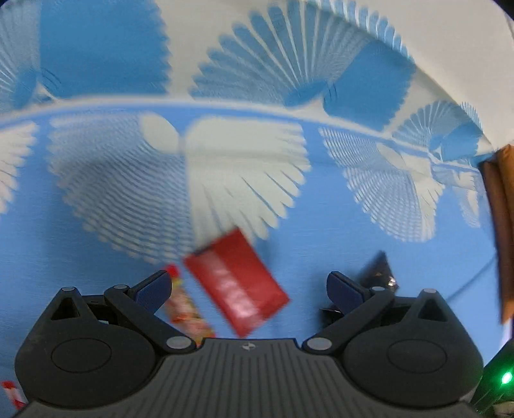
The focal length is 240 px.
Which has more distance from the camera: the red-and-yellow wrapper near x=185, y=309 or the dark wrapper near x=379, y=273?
dark wrapper
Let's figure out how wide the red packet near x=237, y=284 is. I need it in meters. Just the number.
0.050
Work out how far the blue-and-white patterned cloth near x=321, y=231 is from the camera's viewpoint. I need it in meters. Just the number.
0.221
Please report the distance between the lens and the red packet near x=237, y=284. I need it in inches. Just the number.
7.2
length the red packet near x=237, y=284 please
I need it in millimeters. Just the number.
77
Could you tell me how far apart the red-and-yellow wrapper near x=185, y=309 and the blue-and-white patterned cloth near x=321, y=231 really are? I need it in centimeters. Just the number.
14.0
